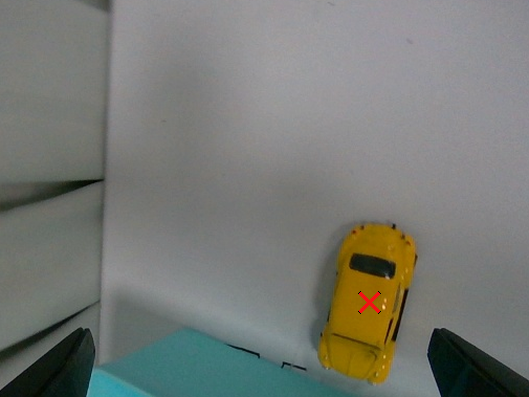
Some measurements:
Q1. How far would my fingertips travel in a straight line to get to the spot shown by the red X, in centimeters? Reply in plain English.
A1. Close to 16.1 cm.

